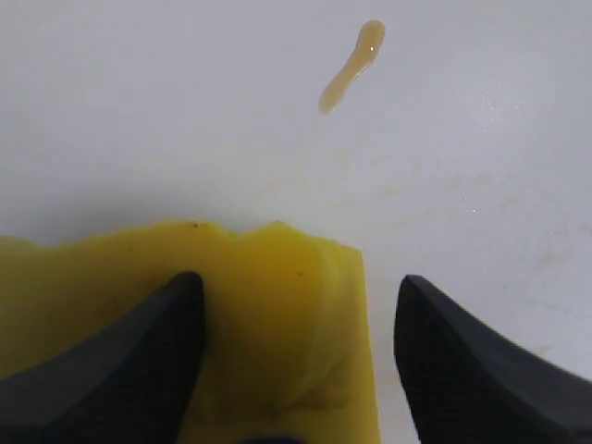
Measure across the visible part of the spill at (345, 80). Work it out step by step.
Actual span ≈ 4.5 cm
Endpoints: (326, 112), (381, 22)
Apparent span = √((381 − 326)² + (112 − 22)²) = 105 px
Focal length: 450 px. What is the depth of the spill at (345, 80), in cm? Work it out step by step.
Distance from the camera = focal length × actual span / apparent span = 450 × 4.5 / 105 = 19.3 cm
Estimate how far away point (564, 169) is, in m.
0.169
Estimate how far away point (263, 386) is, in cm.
11.8
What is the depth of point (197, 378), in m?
0.117
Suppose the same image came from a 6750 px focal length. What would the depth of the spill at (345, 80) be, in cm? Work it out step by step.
Distance from the camera = focal length × actual span / apparent span = 6750 × 4.5 / 105 = 289.3 cm
